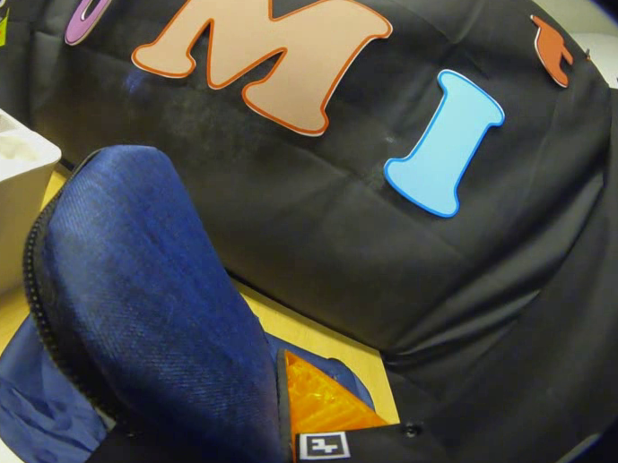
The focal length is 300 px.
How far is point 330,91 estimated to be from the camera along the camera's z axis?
0.41 metres

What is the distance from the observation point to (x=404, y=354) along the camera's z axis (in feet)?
2.10

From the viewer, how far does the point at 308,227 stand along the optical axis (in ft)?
1.67

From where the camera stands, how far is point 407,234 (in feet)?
1.68

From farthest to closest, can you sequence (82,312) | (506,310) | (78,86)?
(506,310), (78,86), (82,312)

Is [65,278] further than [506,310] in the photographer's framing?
No

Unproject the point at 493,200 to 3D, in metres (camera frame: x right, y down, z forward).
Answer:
(0.384, -0.072, 0.502)

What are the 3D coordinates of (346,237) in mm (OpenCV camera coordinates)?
(68, 13, 514)

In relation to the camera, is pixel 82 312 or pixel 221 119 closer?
pixel 82 312

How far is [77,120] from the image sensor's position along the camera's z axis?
41.0 centimetres

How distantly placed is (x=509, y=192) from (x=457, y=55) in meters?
0.33

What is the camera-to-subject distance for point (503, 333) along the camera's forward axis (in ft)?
2.02

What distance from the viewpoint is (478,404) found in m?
0.57

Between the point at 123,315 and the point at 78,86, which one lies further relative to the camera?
the point at 78,86

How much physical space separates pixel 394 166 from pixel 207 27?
0.42 meters

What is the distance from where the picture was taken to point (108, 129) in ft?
1.39

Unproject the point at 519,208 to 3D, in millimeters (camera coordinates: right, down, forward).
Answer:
(474, -58, 513)

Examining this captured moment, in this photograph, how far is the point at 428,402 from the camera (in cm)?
68.0

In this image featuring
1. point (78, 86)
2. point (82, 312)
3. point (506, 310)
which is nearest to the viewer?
point (82, 312)

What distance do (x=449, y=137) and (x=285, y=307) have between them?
0.52 metres

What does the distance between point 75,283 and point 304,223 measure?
0.46 metres

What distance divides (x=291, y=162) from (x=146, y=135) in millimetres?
270
